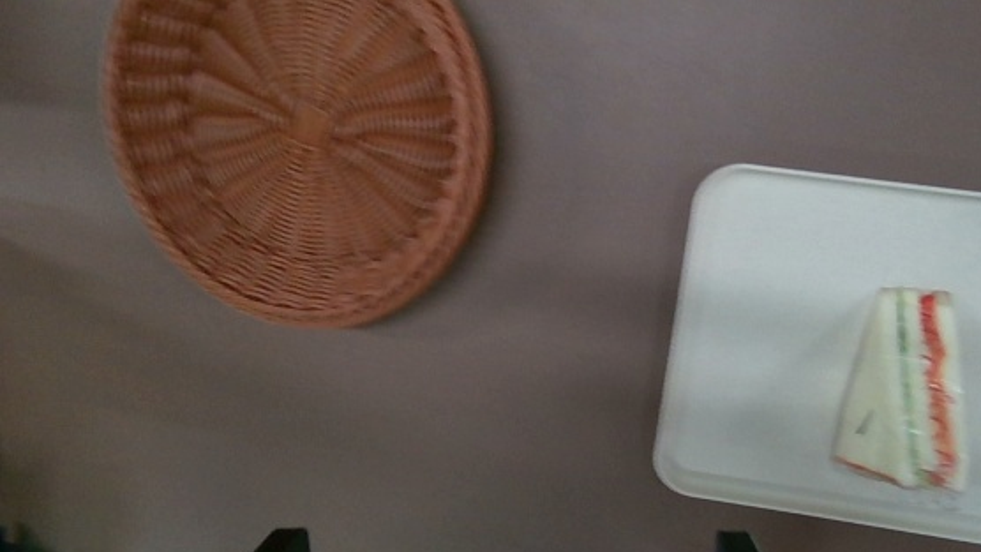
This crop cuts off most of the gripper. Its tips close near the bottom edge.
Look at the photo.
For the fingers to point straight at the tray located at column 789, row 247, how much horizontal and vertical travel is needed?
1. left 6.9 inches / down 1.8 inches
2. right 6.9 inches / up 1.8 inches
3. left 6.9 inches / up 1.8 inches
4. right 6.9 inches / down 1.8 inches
2.
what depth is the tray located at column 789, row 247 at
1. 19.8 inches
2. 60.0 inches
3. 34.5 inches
1.
